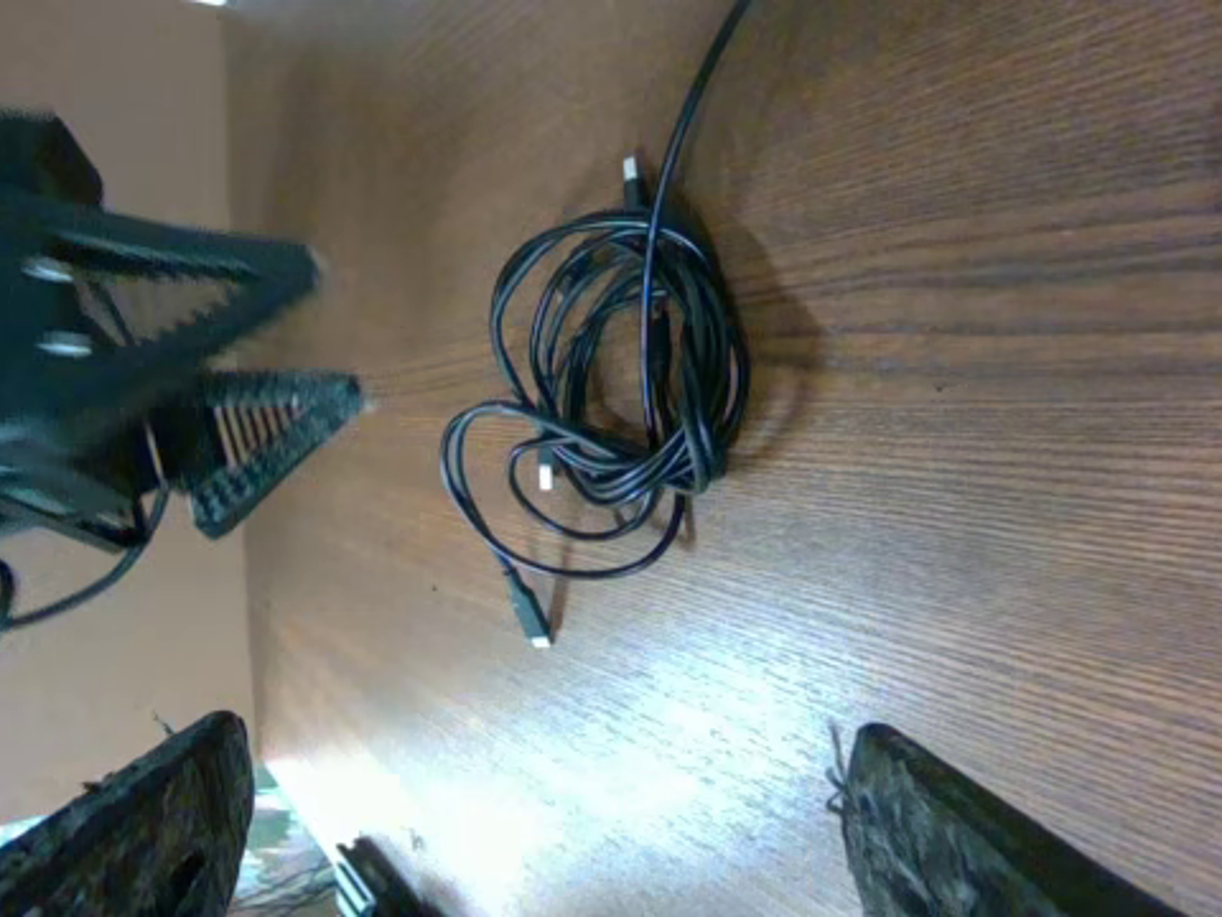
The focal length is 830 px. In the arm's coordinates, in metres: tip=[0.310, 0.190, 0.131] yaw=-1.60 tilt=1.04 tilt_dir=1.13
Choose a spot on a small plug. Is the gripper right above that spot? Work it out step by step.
Small plug: pixel (538, 627)
Going straight down, the gripper lands at: (1128, 599)
Error right in the image ≈ -0.232 m
Error up in the image ≈ -0.063 m
Image right, in the arm's axes = (cos(yaw), sin(yaw)) = (cos(-1.60), sin(-1.60)) = (-0.029, -1.000)
Image up, in the arm's axes = (-sin(yaw), cos(yaw)) = (1.000, -0.029)
Move = error right · image right + error up · image up = -0.232 · (-0.029, -1.000) + (-0.063) · (1.000, -0.029) = (-0.056, 0.234) m
Goal = tip + move = (0.310, 0.190) + (-0.056, 0.234) = (0.254, 0.424) m
Length of the move = √((-0.056)² + 0.234²) = 0.241 m
Lined up (within 0.02 m)? 0.241 ≥ 0.02, so no
